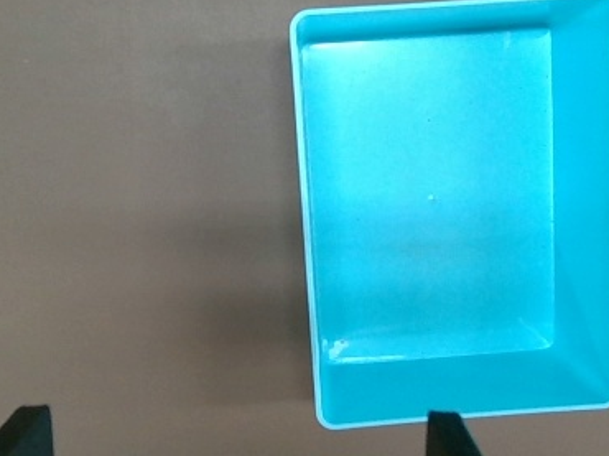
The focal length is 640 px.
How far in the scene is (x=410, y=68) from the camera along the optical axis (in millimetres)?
554

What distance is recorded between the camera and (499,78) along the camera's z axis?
558 millimetres

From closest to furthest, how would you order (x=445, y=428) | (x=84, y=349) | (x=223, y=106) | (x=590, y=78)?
(x=445, y=428)
(x=590, y=78)
(x=223, y=106)
(x=84, y=349)

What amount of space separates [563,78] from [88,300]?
0.464 metres

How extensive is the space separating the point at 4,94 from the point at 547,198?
1.620ft

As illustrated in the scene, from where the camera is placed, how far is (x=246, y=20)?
21.40 inches

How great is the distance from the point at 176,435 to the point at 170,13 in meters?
0.389

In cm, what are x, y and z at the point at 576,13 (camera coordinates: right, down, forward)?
(21.6, -17.0, 50.0)

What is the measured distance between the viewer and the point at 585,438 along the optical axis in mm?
627

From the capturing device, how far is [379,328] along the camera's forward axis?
59.7 cm

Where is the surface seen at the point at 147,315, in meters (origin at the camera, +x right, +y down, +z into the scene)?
(-0.145, 0.080, 0.589)

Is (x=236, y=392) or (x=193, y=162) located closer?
(x=193, y=162)

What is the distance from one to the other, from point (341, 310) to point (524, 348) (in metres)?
0.176

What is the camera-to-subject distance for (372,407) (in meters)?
0.526

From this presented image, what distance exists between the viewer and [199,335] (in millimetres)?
594

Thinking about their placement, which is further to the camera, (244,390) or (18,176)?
(244,390)

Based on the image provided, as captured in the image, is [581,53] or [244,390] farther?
[244,390]

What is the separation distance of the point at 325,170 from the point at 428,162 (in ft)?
0.305

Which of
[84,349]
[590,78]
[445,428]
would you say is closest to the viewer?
[445,428]

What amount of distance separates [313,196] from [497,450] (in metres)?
0.304

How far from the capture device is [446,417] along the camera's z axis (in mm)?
144

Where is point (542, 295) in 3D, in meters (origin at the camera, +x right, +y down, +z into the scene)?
(0.219, 0.062, 0.596)

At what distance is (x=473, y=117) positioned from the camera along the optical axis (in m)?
0.564
